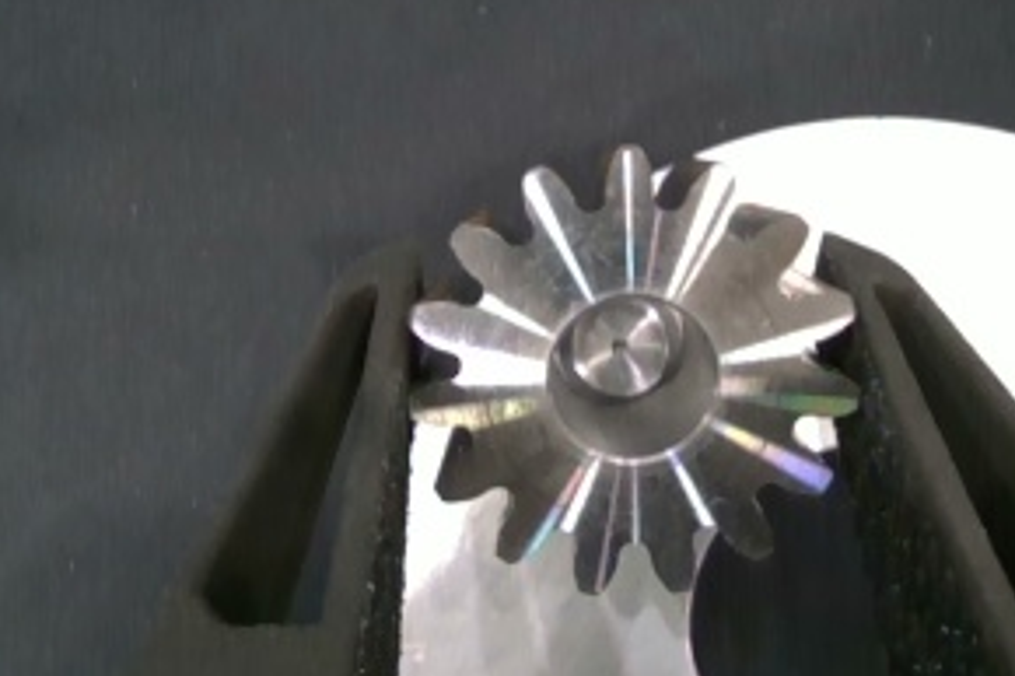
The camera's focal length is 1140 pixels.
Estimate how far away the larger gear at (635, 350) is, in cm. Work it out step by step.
Real size: about 3.7 cm
Edge pixels: (635, 148), (635, 541)
Apparent size = 541 - 148 = 393 px
Distance = focal length * real size / apparent size = 1140 * 3.7 / 393 = 10.7 cm
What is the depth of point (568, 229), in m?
0.11
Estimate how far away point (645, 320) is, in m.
0.10
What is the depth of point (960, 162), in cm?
15.2
